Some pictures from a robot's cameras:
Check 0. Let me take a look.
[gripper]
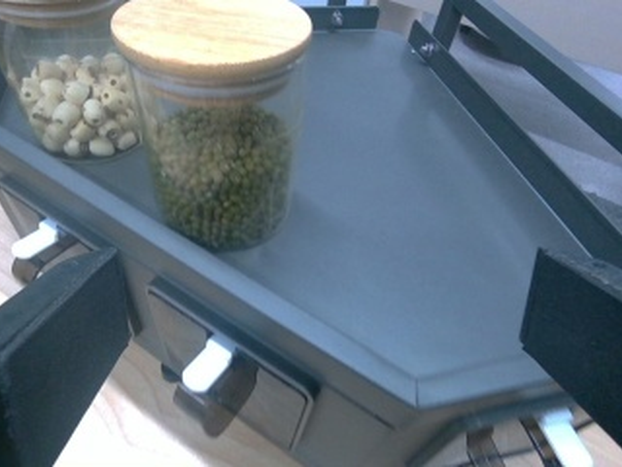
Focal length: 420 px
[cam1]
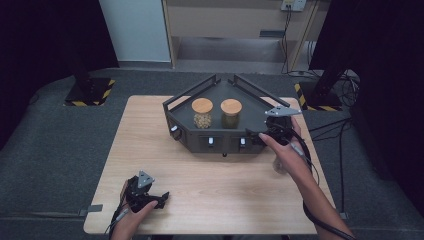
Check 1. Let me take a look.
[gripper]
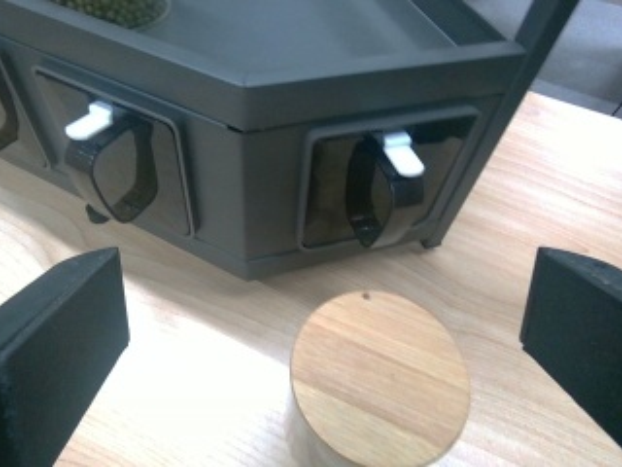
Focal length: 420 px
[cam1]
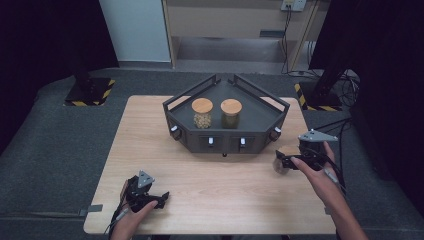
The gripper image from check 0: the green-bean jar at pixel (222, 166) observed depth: 148mm
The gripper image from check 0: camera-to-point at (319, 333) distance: 135mm
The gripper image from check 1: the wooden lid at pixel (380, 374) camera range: 151mm
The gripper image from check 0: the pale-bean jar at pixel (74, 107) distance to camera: 188mm
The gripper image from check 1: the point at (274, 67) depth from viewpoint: 189mm
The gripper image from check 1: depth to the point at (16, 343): 56mm
